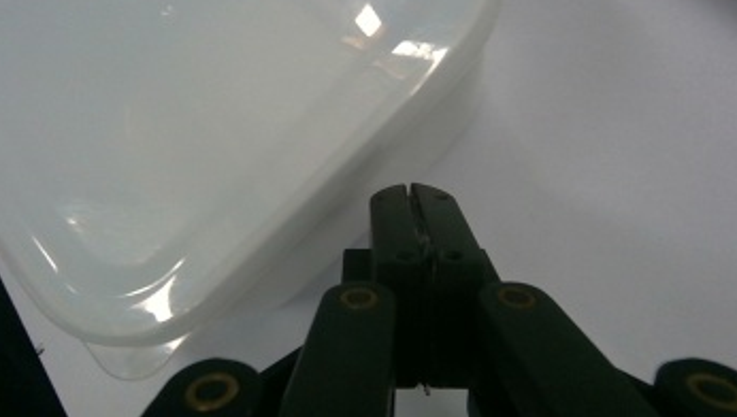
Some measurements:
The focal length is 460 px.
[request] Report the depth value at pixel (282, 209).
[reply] 8.7 centimeters.
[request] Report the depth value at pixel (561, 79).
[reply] 14.3 centimeters.
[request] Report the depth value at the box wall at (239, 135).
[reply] 9.3 centimeters.
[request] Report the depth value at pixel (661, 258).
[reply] 12.8 centimeters.
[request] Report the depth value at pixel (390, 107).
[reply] 8.7 centimeters.
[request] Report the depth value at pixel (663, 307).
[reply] 12.7 centimeters.
